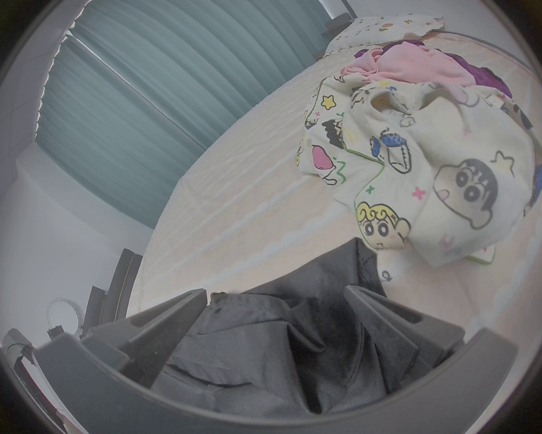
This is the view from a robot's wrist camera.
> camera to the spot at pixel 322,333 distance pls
10 cm
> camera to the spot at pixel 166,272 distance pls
35 cm
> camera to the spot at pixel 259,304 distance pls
13 cm
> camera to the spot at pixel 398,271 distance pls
9 cm
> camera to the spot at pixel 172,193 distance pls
107 cm
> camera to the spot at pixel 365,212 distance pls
11 cm
